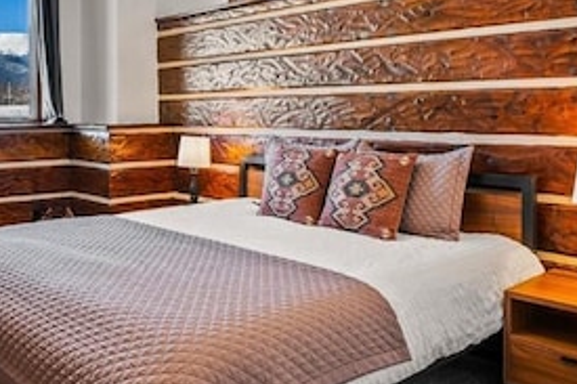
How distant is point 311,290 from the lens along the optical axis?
7.34 ft

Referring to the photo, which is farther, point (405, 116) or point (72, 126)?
point (72, 126)

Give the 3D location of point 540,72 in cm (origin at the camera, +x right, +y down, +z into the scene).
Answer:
(120, -59, 323)

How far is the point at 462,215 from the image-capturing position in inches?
137

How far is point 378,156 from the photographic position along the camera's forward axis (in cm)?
334

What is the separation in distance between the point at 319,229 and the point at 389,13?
1.41 meters

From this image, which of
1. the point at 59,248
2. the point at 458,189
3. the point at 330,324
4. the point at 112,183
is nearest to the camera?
the point at 330,324

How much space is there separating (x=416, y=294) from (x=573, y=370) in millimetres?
652

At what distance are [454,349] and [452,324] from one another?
0.10m

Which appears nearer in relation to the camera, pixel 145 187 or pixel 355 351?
pixel 355 351

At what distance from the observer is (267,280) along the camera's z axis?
2334 mm

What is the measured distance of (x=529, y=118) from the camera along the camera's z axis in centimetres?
329

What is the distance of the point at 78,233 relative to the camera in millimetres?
2991

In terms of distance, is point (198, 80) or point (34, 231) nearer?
point (34, 231)

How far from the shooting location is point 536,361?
2723 mm

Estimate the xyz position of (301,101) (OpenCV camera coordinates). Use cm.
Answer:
(7, -62, 428)

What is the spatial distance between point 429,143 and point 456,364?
1154 millimetres

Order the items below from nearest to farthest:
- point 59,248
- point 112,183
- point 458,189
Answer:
point 59,248, point 458,189, point 112,183

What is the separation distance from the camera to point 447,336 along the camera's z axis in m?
2.60

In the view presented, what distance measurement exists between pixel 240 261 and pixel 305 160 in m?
1.13

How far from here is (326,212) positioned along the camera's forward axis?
336 cm

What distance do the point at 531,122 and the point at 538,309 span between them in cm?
92

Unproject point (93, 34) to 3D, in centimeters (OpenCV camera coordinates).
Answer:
(-175, -140, 532)
